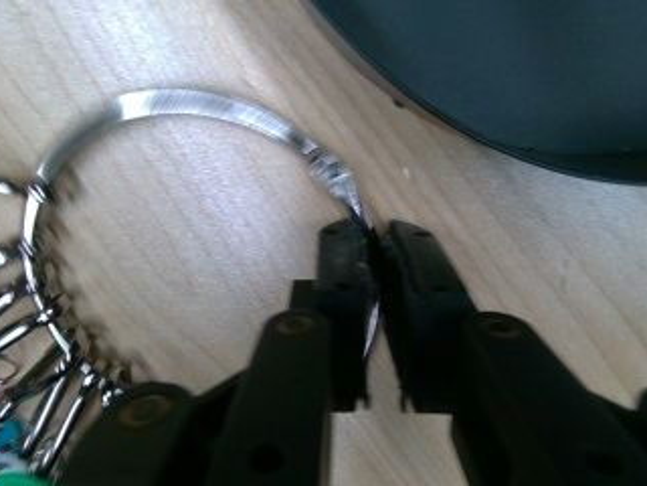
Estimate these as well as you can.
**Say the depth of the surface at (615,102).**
94 mm

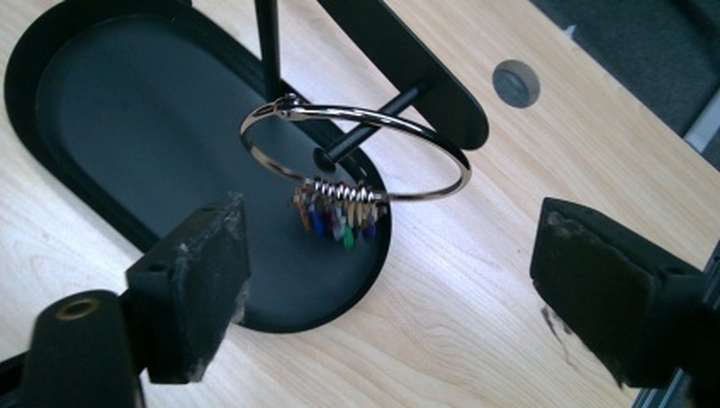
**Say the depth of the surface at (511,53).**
361 mm

